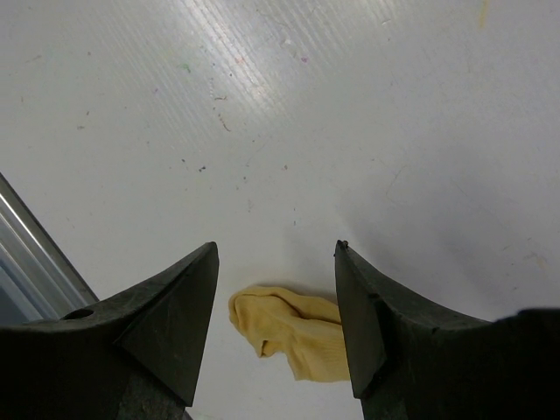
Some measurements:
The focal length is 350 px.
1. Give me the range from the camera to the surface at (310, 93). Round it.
21 centimetres
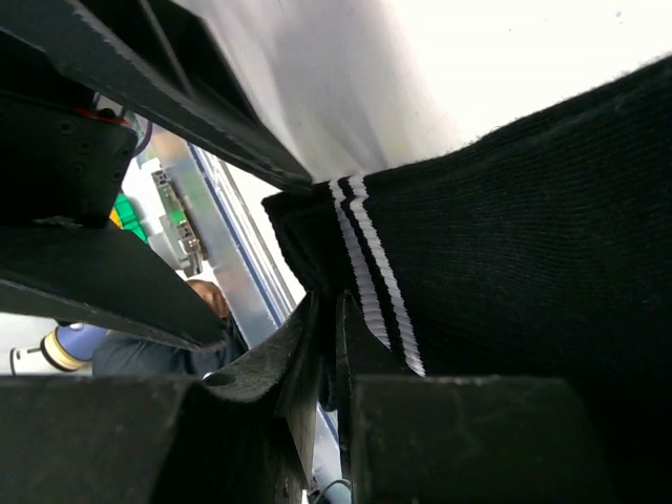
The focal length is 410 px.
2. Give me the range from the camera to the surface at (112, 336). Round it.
123 centimetres
